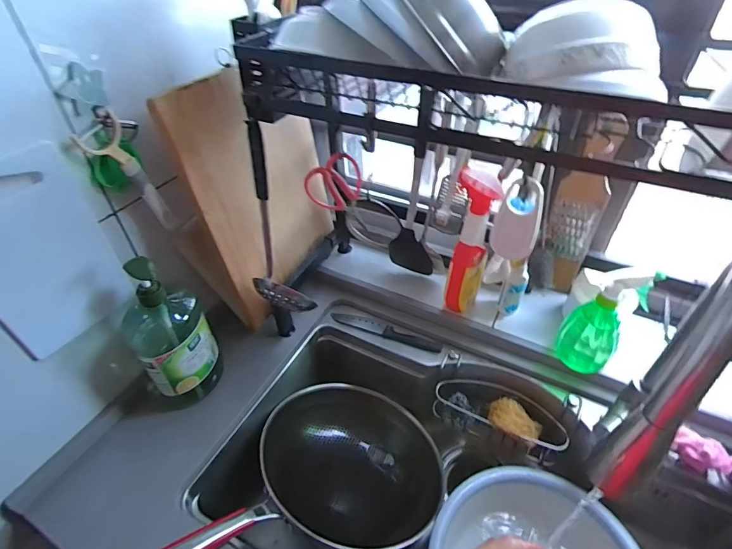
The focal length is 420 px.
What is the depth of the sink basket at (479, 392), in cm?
76.4
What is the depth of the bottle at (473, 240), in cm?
71.9
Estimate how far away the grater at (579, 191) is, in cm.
62.4
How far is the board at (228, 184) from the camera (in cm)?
72.2
